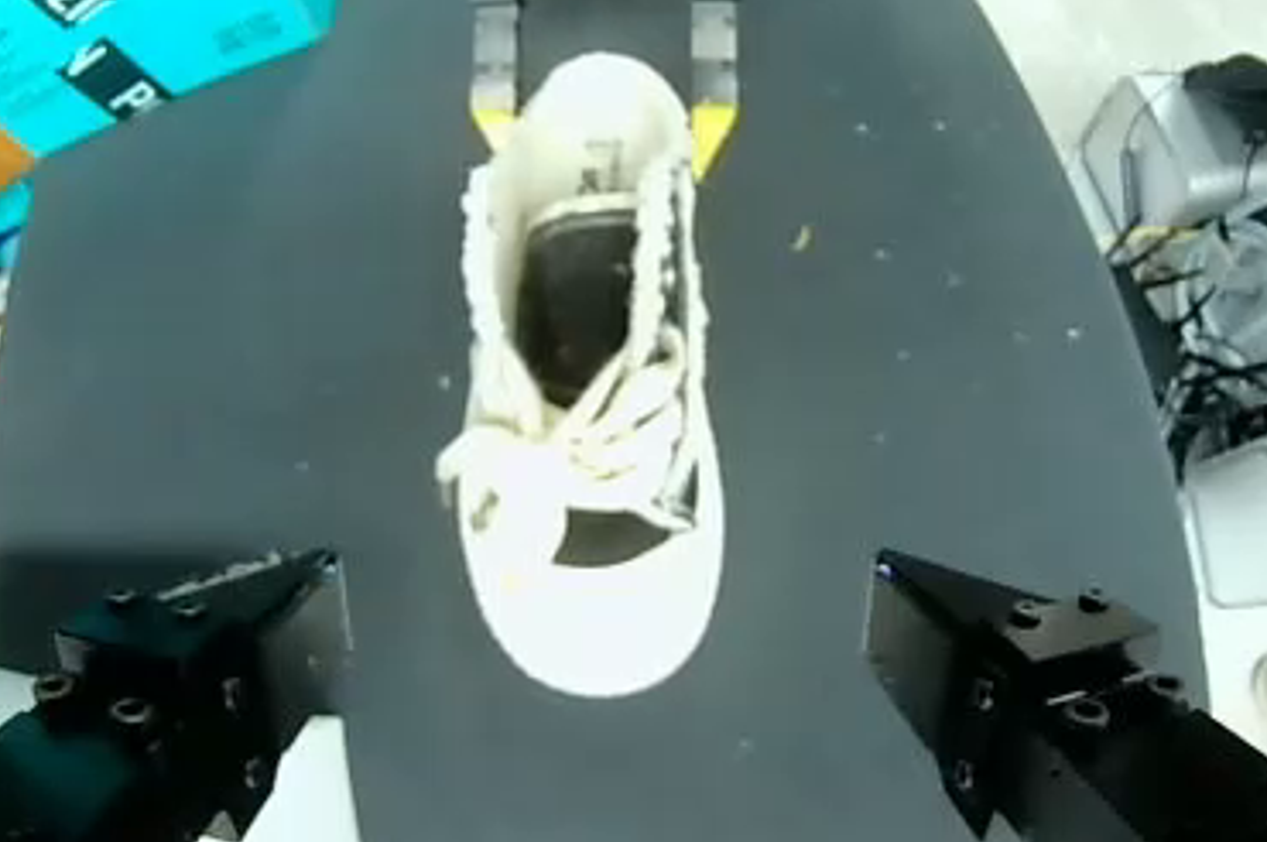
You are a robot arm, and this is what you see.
<question>How wide is the shoe seen at (576, 474), so I know how far to open the claw (centimetres)? Roughly is fine. Don't use digits.</question>
<answer>Eight centimetres.</answer>
<question>Camera distance of the shoe seen at (576, 474) (centimetres)? Roughly is fine. Don't use digits.</question>
<answer>Twenty-two centimetres.</answer>
